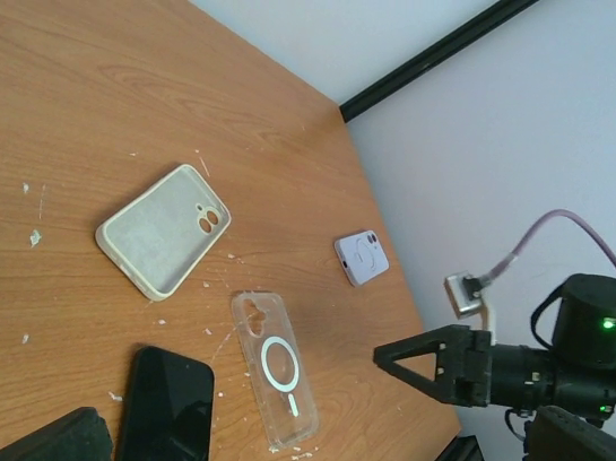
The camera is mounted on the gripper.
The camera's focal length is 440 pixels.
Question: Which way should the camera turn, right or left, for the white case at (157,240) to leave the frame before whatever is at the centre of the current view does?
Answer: right

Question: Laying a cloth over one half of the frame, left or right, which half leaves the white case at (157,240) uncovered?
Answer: right

